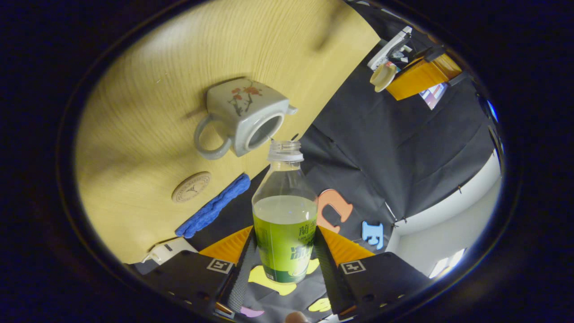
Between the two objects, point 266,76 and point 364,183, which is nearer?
point 266,76

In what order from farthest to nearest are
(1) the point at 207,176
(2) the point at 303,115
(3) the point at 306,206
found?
(2) the point at 303,115 → (1) the point at 207,176 → (3) the point at 306,206

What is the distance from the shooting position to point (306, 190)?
0.370 ft

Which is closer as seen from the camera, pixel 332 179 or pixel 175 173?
pixel 175 173

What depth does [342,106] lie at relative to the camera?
91.8 cm

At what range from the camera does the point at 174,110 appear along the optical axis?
0.370 ft

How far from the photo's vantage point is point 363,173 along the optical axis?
4.013ft

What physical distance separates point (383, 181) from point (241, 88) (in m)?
1.45

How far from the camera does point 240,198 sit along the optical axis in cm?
66.5

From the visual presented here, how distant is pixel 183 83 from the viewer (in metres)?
0.10

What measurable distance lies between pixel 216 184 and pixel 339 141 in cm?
106.4

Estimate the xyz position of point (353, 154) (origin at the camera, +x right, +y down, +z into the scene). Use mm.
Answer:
(576, -106, 1172)

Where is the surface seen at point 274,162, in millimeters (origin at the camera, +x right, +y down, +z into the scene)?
(-11, -2, 118)

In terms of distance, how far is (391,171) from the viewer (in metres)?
1.06

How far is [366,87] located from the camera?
0.82 metres

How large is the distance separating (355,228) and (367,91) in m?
1.18

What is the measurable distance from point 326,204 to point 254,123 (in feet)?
2.81

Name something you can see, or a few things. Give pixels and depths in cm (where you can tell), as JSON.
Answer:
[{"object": "coaster", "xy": [191, 187], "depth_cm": 24.2}, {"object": "lid", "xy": [382, 76]}, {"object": "teapot", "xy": [240, 117], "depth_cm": 11.2}, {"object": "bottle", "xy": [285, 224], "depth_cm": 9.8}]
